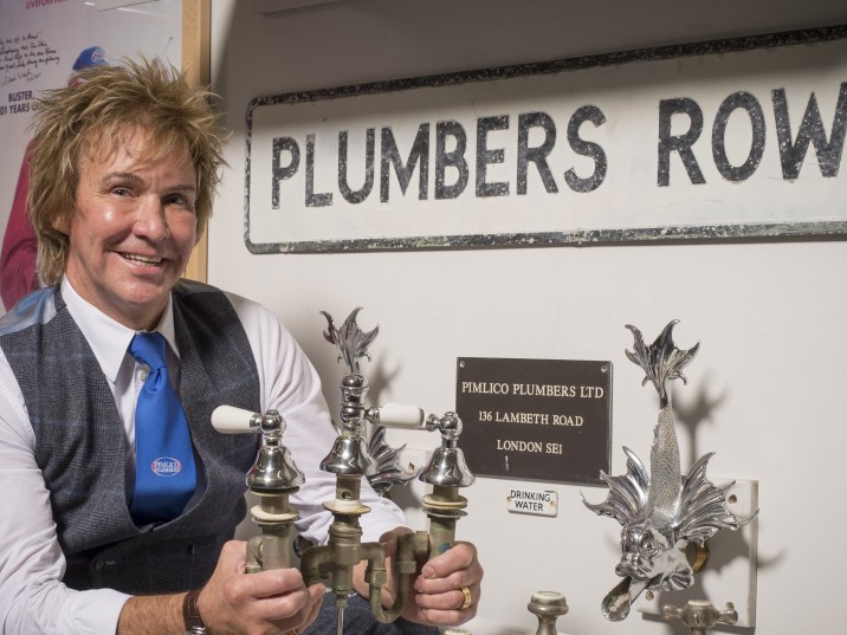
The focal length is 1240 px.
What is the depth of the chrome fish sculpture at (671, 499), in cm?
142.9
